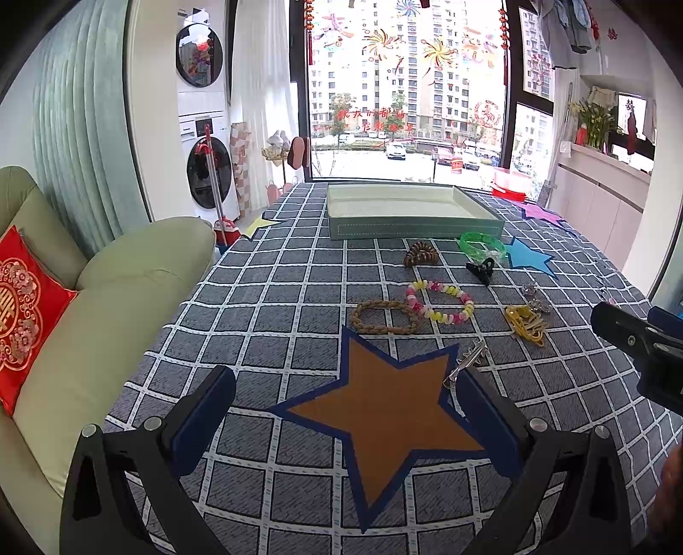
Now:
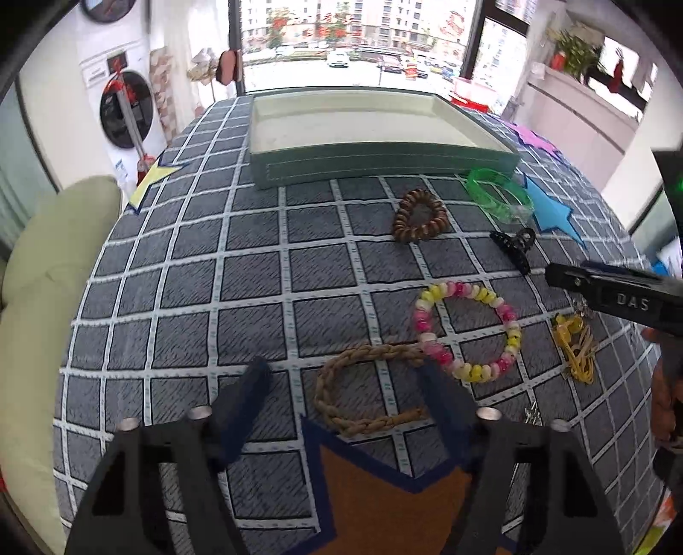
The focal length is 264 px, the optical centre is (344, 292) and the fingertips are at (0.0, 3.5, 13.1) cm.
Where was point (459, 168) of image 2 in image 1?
[457, 233]
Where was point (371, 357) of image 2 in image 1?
[382, 306]
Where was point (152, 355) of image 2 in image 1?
[263, 298]
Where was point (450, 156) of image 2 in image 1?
[450, 225]
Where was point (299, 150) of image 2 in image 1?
[358, 218]
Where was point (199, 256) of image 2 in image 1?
[296, 264]
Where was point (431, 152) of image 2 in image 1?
[438, 223]
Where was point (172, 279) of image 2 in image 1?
[279, 271]
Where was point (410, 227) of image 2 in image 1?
[411, 257]
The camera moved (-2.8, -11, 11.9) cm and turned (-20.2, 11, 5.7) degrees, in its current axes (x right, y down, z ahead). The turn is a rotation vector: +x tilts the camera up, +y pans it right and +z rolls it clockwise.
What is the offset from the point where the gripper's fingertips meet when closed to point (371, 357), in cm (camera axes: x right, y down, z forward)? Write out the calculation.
Match in image 1: (382, 306)
Lens distortion: small
Without the rotation = (382, 306) rotated by (20.2, -11, -5.7) degrees = (328, 209)
Disparity in y = 209 - 357 = -148 px
Pixels from centre = 209 - 292 = -83 px
Depth = (focal length * move down - pixels from centre * move ahead) / disparity = (264 * (-11) - (-83) * 11.9) / (-148) = (-2904 - (-987.7)) / (-148) = -1916.3 / (-148) = 12.9 cm
Right of the camera = (x - centre x) * depth / focal length = (371 - 344) * 12.9 / 264 = 1.3 cm
Down from the camera = (y - centre y) * depth / focal length = (357 - 292) * 12.9 / 264 = 3.2 cm
Offset = (right, down, depth) - fingertips = (1.3, 3.2, 12.9) - (0.0, 3.5, 13.1) = (1.3, -0.3, -0.2) cm
Is that point where the fingertips would close? yes
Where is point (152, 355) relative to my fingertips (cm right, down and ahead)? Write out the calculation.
Match in image 1: (263, 298)
Lens distortion: too large to triangulate
Depth: about 11.9 cm
Right of the camera: about -11.0 cm
Down from the camera: about 3.7 cm
Offset = (right, down, depth) - fingertips = (-11.0, 3.7, 11.9) - (0.0, 3.5, 13.1) = (-11.0, 0.2, -1.2) cm
Is that point where the fingertips would close? no
